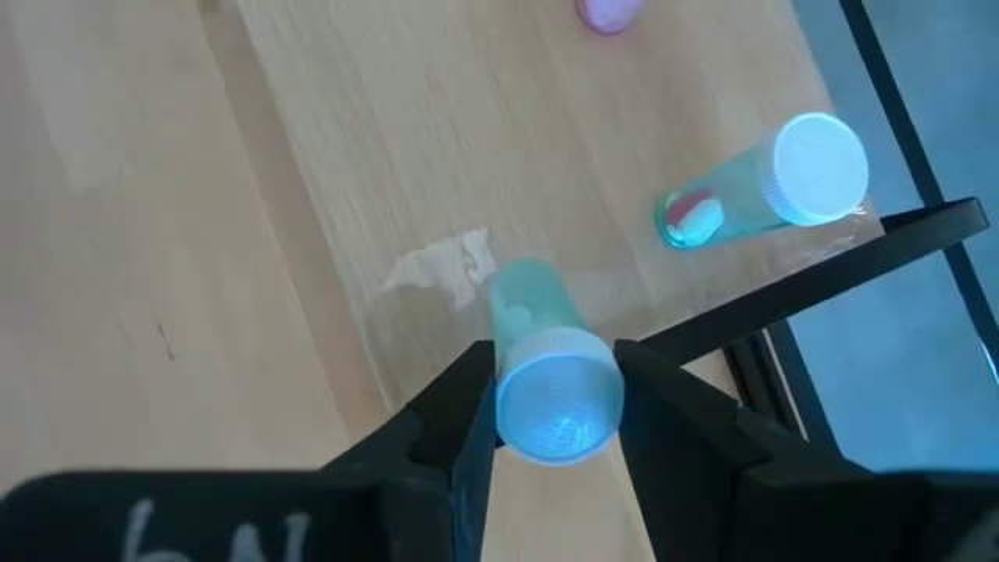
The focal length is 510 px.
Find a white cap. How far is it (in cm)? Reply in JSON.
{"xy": [814, 164], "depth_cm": 12.3}
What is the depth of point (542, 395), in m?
0.093
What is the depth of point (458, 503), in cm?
6.9
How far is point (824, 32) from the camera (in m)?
1.415
